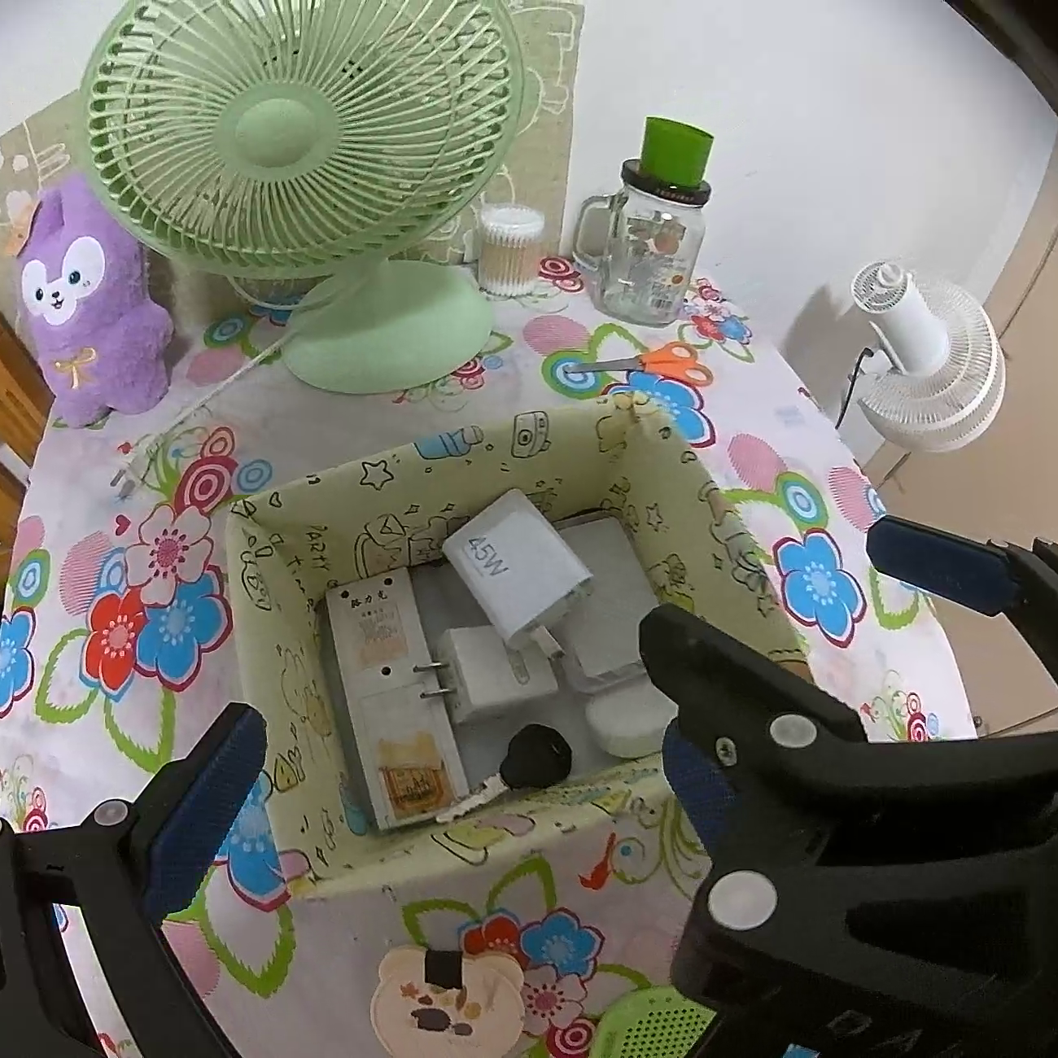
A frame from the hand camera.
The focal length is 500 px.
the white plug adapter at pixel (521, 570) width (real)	4.5 cm
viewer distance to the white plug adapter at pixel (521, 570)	21.0 cm
